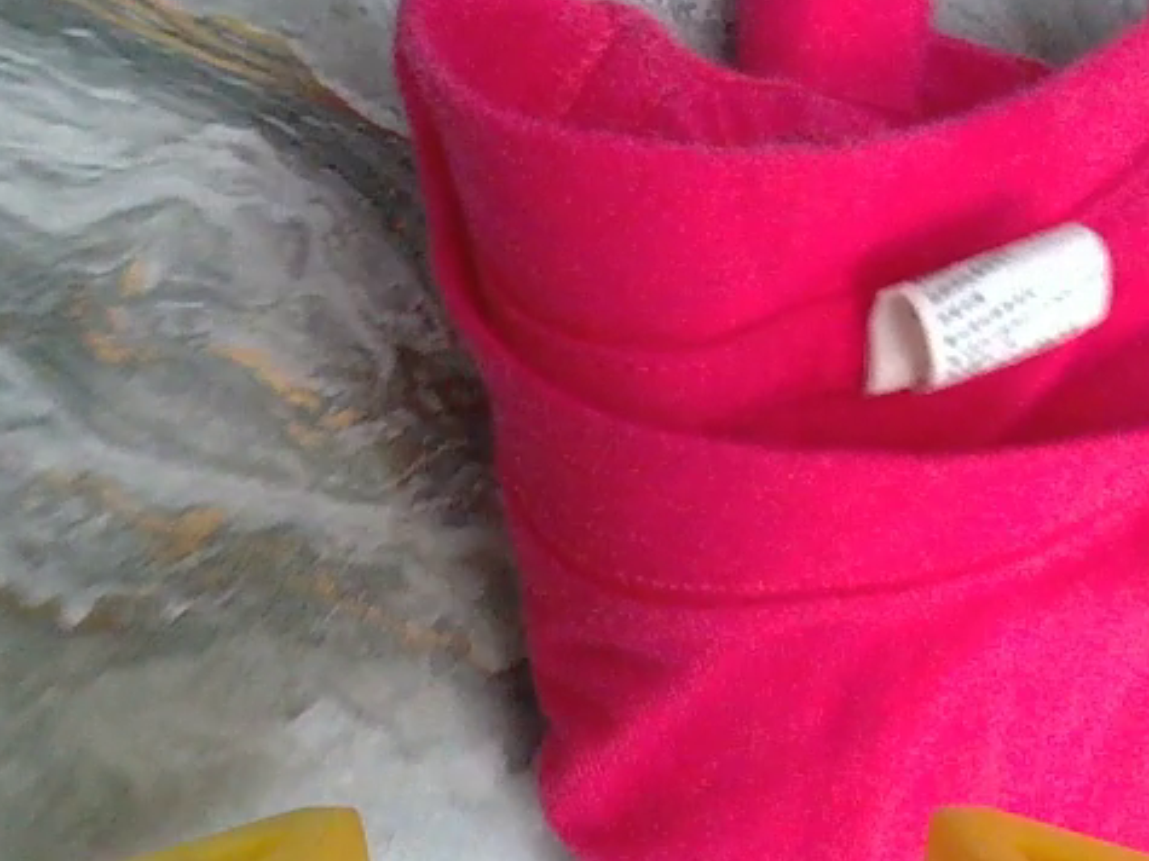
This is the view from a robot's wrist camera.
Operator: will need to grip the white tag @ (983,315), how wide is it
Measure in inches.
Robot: 0.5 in
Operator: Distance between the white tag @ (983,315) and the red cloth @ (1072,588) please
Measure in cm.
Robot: 5.1 cm
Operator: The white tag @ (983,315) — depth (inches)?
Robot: 4.3 in
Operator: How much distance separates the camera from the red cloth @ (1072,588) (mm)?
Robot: 138 mm
